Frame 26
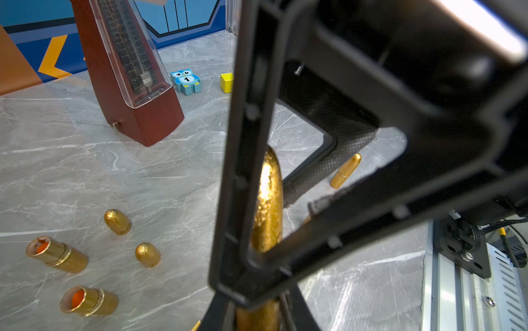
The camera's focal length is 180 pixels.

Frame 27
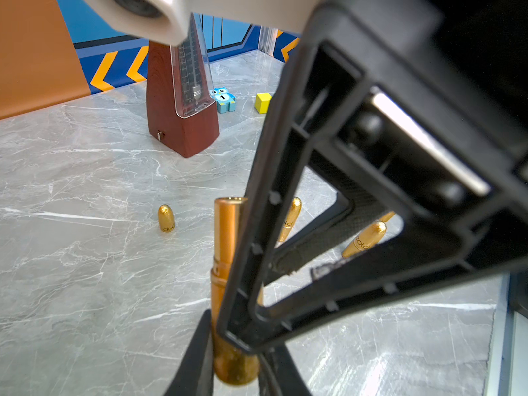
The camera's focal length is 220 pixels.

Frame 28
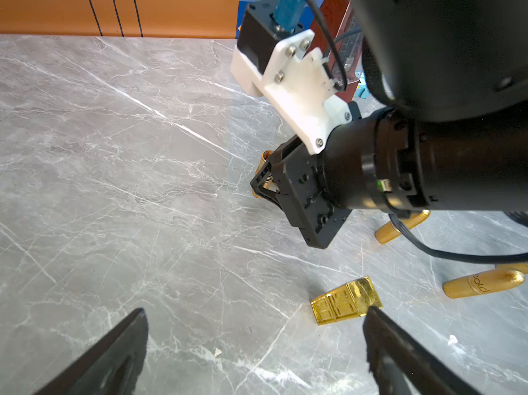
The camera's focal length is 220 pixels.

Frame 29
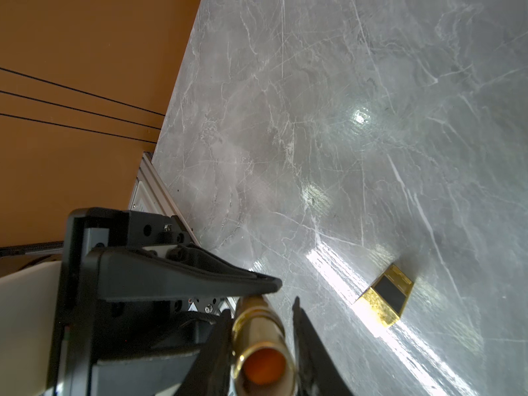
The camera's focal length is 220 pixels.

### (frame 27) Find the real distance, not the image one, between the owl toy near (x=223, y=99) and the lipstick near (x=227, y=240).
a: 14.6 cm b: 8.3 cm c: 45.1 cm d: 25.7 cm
c

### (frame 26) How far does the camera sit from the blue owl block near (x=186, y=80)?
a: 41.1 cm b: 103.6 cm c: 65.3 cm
a

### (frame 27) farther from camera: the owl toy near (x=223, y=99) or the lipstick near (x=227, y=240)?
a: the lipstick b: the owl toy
b

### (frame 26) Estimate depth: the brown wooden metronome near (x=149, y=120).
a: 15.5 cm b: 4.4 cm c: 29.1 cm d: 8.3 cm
c

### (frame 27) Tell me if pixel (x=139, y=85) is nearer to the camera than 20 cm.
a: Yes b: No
b

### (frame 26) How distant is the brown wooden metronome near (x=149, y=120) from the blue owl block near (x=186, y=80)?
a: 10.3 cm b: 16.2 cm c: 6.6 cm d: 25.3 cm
b

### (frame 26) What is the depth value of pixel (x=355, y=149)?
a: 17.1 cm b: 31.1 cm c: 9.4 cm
c

